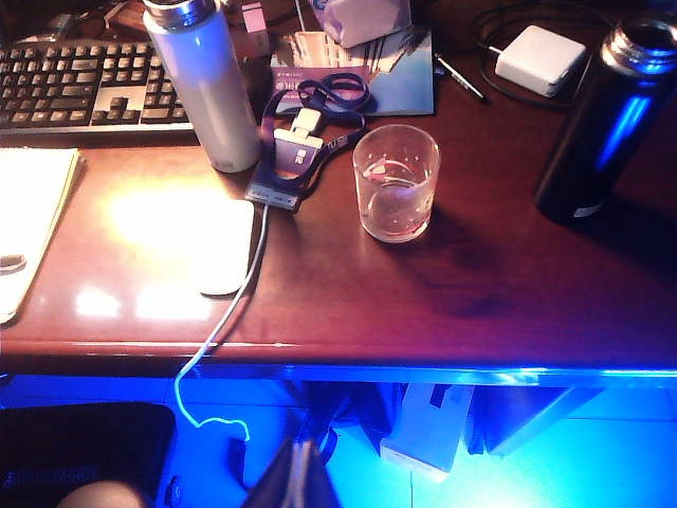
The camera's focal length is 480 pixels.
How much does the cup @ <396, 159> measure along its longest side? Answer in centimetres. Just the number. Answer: 11.6
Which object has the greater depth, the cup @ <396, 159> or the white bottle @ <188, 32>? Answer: cup
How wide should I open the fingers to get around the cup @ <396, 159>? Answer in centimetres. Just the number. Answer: 7.0
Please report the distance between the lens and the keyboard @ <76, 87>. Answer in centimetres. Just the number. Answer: 60.0
